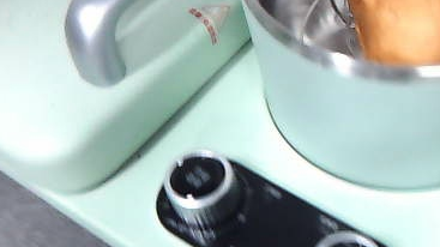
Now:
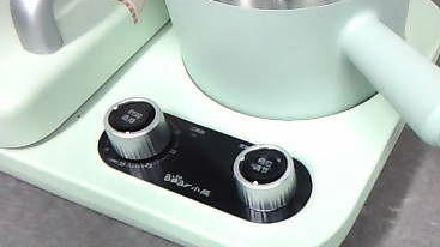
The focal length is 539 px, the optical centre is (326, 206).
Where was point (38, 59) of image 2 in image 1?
[95, 92]
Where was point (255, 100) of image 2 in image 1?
[346, 165]
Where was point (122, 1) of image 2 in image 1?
[200, 18]
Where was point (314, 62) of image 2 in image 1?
[428, 139]
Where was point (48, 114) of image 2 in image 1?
[103, 157]
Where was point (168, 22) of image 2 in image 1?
[252, 35]
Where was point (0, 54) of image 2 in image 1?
[54, 78]
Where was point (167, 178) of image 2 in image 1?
out of view
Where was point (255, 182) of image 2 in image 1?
out of view
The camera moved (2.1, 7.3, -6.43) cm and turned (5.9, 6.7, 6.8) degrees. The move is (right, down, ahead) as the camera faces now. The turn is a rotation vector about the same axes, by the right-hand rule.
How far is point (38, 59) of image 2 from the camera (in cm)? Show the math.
Match in image 1: (95, 92)
Lens distortion: small
Without the rotation = (95, 92) rotated by (-5.9, -6.7, -6.8) degrees = (11, 177)
Shift in y = 177 - 59 = 118 px
Pixels from centre = 177 - 206 = -29 px
Depth = (focal length * move down - pixels from centre * move ahead) / shift = (539 * 7.3 - (-29) * (-6.43)) / 118 = (3934.7 - 186.47) / 118 = 3748.23 / 118 = 31.8 cm
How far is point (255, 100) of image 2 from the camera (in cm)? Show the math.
Match in image 1: (346, 165)
Lens distortion: small
Without the rotation = (346, 165) rotated by (-5.9, -6.7, -6.8) degrees = (281, 222)
Shift in y = 222 - 100 = 122 px
Pixels from centre = 222 - 206 = 16 px
Depth = (focal length * move down - pixels from centre * move ahead) / shift = (539 * 7.3 - 16 * (-6.43)) / 122 = (3934.7 - (-102.88)) / 122 = 4037.58 / 122 = 33.1 cm
